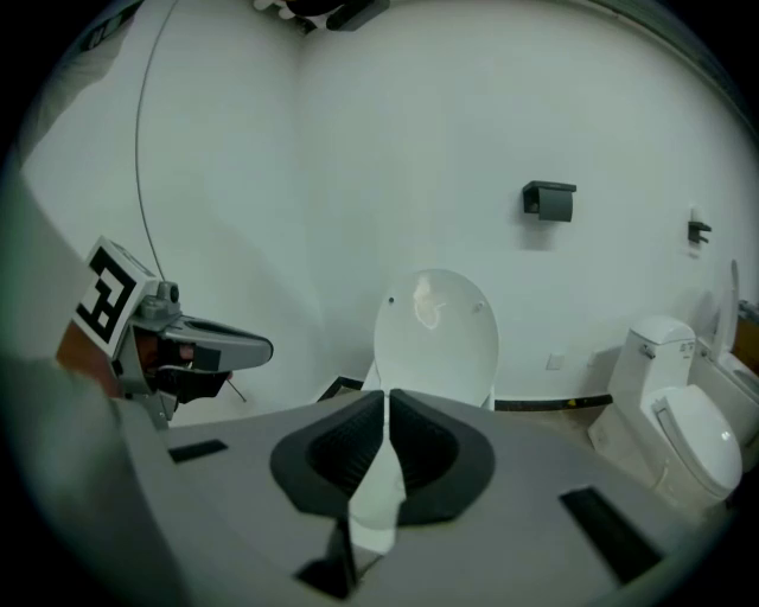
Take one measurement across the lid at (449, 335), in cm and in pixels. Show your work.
Actual size ≈ 34.7 cm
Opposite edges: (376, 324), (498, 344)
Size in pixels = √((498 − 376)² + (344 − 324)²) = 124 px
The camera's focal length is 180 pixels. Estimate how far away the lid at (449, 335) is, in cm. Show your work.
Depth = focal length × actual size ÷ size in pixels = 180 × 34.7 ÷ 124 = 50.4 cm
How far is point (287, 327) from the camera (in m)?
0.788
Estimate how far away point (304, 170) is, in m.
0.774
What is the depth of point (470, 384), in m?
0.434
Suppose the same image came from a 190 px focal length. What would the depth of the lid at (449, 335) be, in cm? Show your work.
Depth = focal length × actual size ÷ size in pixels = 190 × 34.7 ÷ 124 = 53.2 cm
